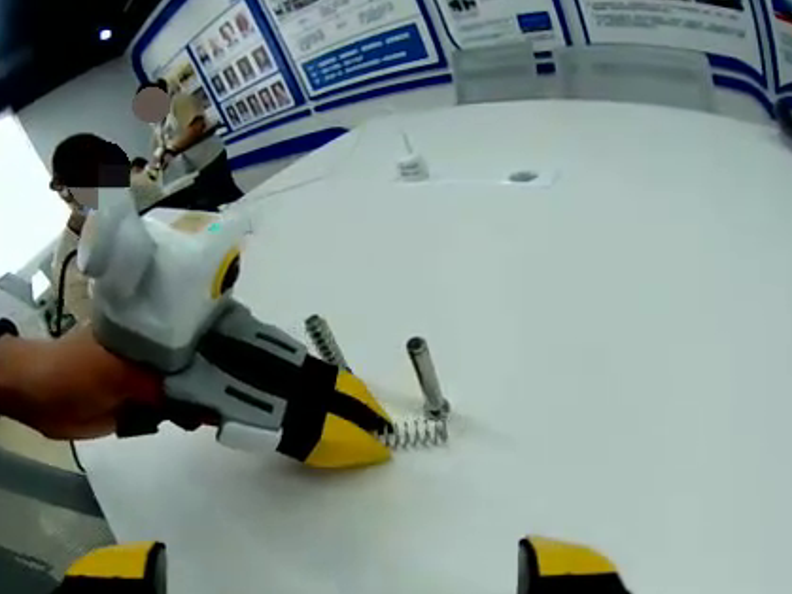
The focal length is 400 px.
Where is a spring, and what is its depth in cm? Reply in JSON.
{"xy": [418, 430], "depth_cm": 24.1}
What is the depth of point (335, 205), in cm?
59.6
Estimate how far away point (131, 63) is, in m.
3.243
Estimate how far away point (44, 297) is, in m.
1.644
